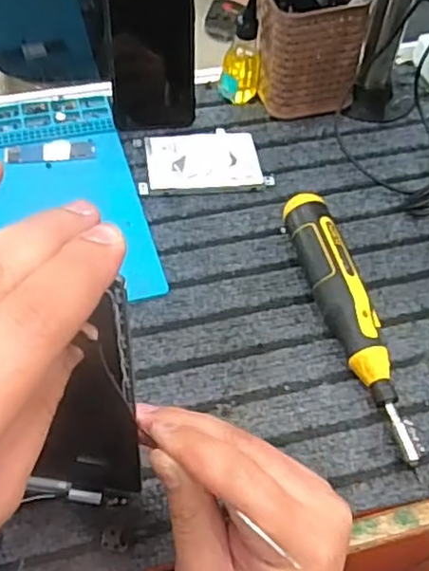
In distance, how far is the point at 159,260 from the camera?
0.503 metres

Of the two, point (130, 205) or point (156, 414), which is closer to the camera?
point (156, 414)

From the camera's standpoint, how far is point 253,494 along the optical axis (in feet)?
0.884

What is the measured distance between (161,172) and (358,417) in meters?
0.264

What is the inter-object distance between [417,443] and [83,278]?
0.971ft

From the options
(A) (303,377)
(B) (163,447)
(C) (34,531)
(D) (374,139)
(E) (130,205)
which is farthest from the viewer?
(D) (374,139)

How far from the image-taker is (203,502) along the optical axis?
11.21 inches

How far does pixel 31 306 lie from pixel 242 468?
0.448 feet

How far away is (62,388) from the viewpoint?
0.703ft

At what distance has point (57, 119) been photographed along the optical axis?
0.595 m

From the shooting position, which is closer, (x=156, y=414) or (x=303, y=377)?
(x=156, y=414)

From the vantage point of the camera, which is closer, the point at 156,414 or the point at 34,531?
the point at 156,414

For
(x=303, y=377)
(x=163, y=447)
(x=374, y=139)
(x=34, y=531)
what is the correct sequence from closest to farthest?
(x=163, y=447) < (x=34, y=531) < (x=303, y=377) < (x=374, y=139)

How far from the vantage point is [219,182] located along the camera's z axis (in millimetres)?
557

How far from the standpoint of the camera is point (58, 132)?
1.912 feet

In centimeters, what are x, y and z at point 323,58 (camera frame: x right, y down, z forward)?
(9.5, -20.0, 57.5)

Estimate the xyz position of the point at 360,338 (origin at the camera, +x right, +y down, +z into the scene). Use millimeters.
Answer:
(99, 36, 444)

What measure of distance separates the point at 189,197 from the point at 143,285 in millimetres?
103

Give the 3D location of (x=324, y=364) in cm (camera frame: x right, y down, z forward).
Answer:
(7.7, 5.7, 45.7)

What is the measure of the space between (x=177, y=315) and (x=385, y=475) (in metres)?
0.181

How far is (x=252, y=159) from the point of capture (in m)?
0.574

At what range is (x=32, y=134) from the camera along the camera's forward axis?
0.582m

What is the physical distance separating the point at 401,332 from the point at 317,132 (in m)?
0.227
